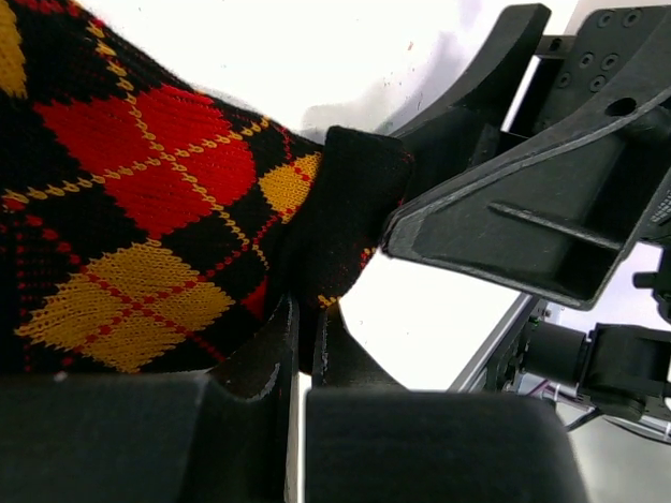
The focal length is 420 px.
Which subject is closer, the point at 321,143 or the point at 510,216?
the point at 510,216

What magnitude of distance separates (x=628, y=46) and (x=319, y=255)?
0.135 meters

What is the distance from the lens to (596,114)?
12.7cm

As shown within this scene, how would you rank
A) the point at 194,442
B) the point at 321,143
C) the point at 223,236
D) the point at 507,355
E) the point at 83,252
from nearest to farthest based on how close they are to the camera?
the point at 194,442 < the point at 83,252 < the point at 223,236 < the point at 321,143 < the point at 507,355

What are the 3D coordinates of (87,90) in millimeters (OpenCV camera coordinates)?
(-54, -35, 89)

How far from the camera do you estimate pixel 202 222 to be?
0.382 feet

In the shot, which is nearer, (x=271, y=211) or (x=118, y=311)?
(x=118, y=311)

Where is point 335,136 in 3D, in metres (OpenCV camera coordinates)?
(0.000, -0.038, 0.138)

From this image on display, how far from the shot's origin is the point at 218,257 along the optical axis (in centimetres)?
12.3

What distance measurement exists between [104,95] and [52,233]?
32 millimetres

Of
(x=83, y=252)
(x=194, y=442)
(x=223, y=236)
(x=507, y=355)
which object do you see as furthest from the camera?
(x=507, y=355)

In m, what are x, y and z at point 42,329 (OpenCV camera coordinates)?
(-0.065, 0.017, 0.091)

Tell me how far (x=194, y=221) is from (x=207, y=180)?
0.012 meters

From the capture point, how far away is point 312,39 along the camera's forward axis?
0.481ft

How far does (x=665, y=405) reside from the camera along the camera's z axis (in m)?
0.370

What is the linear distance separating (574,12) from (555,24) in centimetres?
6.8

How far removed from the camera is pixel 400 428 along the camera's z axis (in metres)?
0.031

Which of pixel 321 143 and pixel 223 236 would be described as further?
pixel 321 143

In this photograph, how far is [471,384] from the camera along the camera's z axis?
0.380 metres

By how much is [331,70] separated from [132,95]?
3.25 inches

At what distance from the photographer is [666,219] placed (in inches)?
7.18

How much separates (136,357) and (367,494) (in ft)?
0.329

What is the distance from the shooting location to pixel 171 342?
118 millimetres
